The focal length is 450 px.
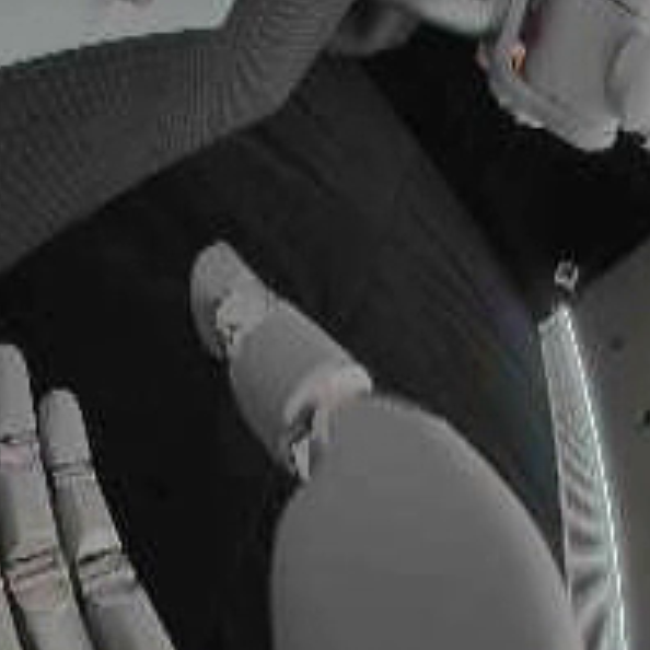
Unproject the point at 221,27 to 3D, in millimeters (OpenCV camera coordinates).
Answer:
(-77, -211, 356)

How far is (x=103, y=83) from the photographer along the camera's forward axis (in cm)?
24.9

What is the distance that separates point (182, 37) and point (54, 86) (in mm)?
126

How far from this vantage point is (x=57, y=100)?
214 mm

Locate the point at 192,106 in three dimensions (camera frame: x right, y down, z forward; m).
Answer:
(-0.123, -0.181, 0.420)

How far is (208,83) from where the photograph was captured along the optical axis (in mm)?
420

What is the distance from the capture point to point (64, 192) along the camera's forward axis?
287mm

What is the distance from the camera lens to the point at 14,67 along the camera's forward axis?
16.3 centimetres

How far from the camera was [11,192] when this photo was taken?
22.3 centimetres

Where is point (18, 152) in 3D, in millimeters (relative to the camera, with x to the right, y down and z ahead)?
(-167, -89, 207)

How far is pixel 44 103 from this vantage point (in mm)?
204

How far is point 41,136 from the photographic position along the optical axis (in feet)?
0.724

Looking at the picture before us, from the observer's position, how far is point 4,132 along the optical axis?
0.612ft
